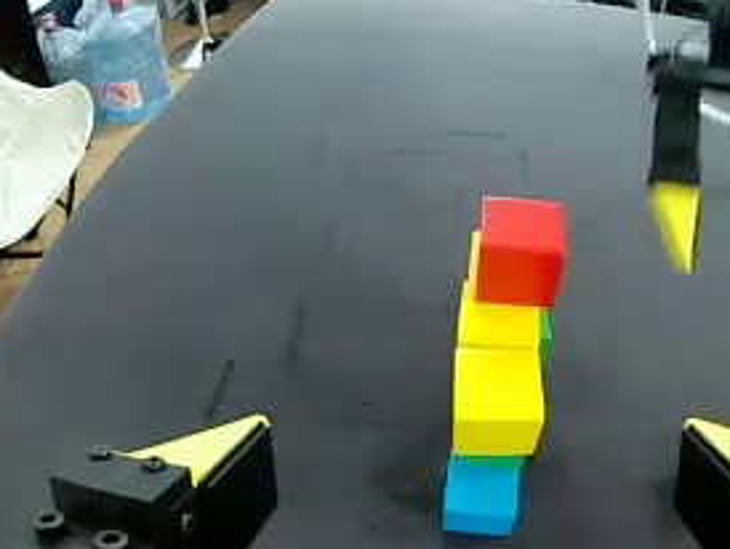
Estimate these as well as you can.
1. Work out how far the point at 51,38 is from the camera's viewpoint. Measure in cm. Round it. Leave out the unit.
164
2. From the camera's point of view, which is nearer: the point at 115,435 or the point at 57,59?
point at 115,435
3. Depth estimate for the point at 254,462, please. Measure in cm. Round it. Leave out the unit.
11
4. Next, the distance between the point at 254,462 and the point at 680,177. Measure in cm. Round it. Leave out the unit.
21
5. how far away is the point at 680,177 from the camera in this shot
Measure in cm. Round it. Leave out the unit.
22
6. Tell me the distance from the camera to the point at 480,33. Measure in cm. Round it. Leave out the unit.
59
